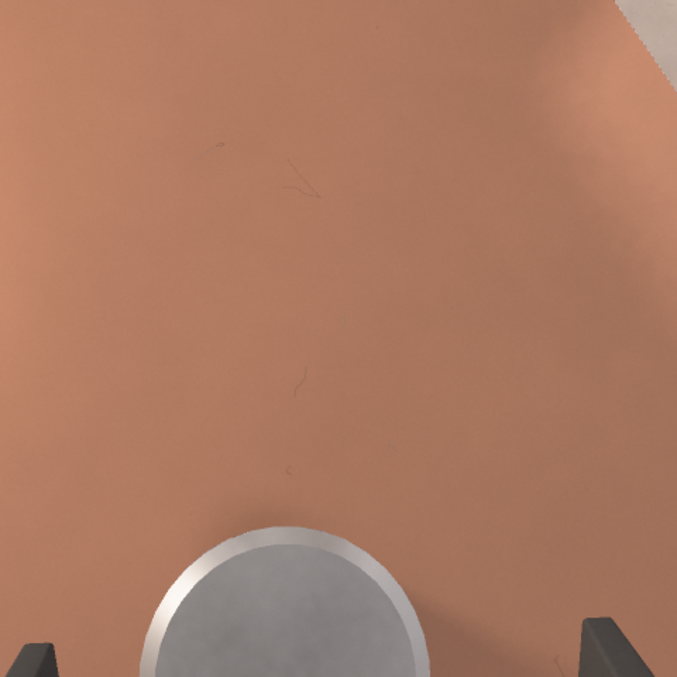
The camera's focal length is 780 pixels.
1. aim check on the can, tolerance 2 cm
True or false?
false
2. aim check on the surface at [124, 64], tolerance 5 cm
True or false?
false
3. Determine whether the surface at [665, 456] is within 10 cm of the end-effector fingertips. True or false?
false
